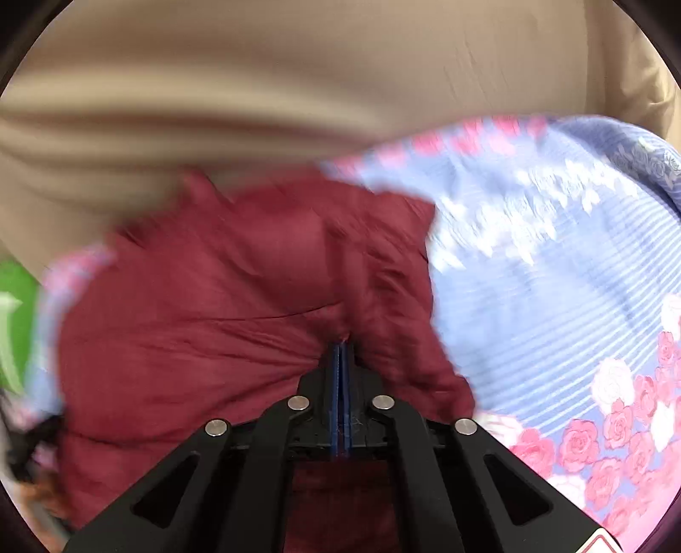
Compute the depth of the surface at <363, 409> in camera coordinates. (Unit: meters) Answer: From the lens, the surface at <363, 409> is about 0.080m away.
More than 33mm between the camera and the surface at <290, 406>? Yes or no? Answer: yes
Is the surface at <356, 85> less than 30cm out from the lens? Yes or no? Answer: yes
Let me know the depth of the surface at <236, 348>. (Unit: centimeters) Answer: The surface at <236, 348> appears at a camera distance of 15.2cm.
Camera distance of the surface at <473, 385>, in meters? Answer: From where the picture was taken, the surface at <473, 385> is about 0.124m away.
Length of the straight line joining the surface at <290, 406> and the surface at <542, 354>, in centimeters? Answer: distance from the surface at <290, 406> to the surface at <542, 354> is roughly 14.1cm
